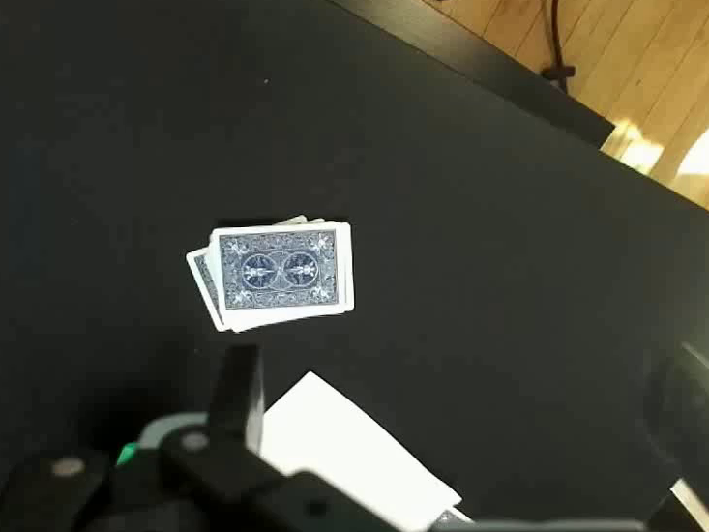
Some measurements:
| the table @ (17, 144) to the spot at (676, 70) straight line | 1.235 meters. |
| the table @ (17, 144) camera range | 0.459 meters. |
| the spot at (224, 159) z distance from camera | 0.472 meters. |
